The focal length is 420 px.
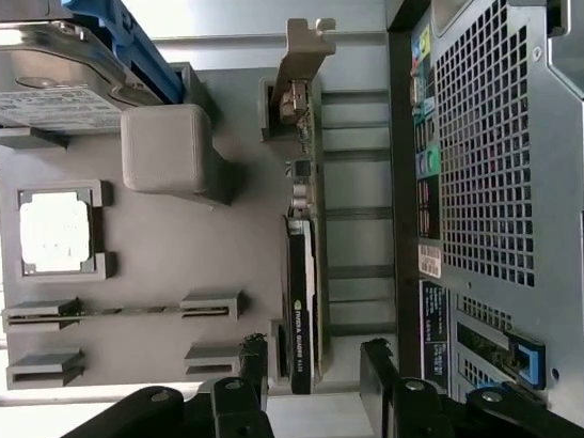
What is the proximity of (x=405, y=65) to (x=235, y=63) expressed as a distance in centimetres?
11.3

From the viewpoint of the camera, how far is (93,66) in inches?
6.23

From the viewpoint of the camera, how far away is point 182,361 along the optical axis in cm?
27.9

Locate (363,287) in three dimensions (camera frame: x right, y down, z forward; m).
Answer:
(0.049, 0.047, 0.288)

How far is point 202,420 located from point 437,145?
0.634 feet

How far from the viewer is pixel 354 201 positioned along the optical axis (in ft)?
0.946

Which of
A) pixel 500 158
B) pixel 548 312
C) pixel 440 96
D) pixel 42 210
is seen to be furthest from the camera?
pixel 42 210

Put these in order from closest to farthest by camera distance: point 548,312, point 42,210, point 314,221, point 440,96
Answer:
point 548,312 → point 314,221 → point 440,96 → point 42,210

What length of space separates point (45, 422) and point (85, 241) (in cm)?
13.7

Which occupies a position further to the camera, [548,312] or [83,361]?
[83,361]

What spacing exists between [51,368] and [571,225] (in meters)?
0.281

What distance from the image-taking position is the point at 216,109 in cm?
28.2

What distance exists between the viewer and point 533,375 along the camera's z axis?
0.142 meters

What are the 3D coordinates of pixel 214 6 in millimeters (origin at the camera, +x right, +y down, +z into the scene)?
(-53, -144, 287)

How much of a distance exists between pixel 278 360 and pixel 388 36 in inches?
8.44

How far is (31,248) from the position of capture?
0.865 feet

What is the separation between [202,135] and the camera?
143mm

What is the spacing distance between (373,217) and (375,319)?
0.071m

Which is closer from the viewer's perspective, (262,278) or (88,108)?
(88,108)

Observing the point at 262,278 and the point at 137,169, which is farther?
the point at 262,278

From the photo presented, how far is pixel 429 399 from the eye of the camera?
0.097m

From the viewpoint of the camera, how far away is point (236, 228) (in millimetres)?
282

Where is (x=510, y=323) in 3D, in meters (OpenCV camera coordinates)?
(0.086, 0.041, 0.164)
